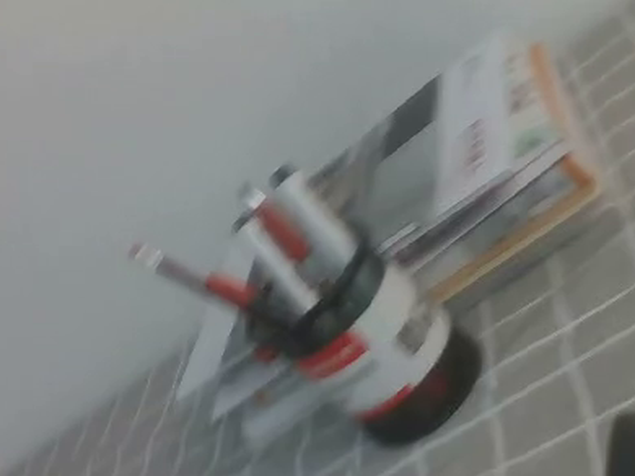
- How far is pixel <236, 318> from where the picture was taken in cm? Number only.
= 71.0
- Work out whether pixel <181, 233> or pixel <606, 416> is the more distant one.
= pixel <181, 233>
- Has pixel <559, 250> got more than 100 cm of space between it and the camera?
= no
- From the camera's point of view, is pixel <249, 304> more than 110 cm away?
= no
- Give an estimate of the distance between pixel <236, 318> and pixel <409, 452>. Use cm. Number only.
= 21.9
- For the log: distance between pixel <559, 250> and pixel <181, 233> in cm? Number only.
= 42.2
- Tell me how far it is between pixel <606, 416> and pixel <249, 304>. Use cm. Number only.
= 19.6
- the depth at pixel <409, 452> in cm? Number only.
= 52.9
